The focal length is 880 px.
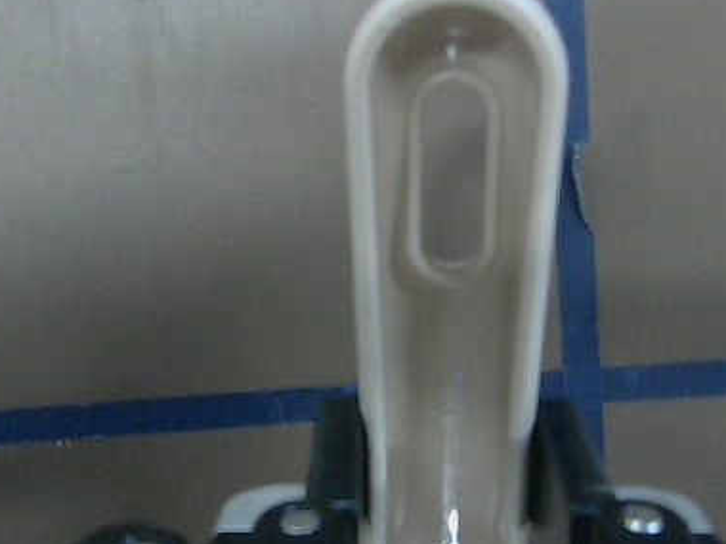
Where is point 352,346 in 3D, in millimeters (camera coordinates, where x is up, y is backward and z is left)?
(-20, -234, 3)

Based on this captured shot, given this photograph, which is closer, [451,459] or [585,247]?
[451,459]

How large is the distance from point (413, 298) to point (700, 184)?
0.328 feet

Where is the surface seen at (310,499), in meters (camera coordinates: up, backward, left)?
(-0.029, -0.114, 0.007)

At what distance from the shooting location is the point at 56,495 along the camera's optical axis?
244 millimetres

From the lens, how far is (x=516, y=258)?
0.502 ft

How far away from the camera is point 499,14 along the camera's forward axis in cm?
14.1

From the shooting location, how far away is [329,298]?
23.2 centimetres

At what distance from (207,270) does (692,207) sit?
126mm

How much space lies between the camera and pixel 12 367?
24.0 cm

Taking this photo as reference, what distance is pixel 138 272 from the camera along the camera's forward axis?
0.23m

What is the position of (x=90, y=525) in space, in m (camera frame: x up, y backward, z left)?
(-0.070, -0.245, 0.075)

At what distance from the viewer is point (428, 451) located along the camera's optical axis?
0.543 ft

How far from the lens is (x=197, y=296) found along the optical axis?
234 mm

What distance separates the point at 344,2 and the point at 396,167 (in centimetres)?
8.3

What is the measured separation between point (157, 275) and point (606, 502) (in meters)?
0.15

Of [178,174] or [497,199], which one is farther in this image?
[178,174]

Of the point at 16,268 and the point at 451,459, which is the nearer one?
the point at 451,459

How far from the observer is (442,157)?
0.726 feet
